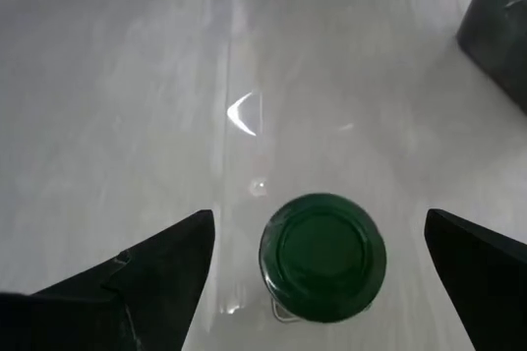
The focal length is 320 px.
Tell me how wide the green lid is.
42 mm.

Estimate the camera's range to the green lid.
110 mm.

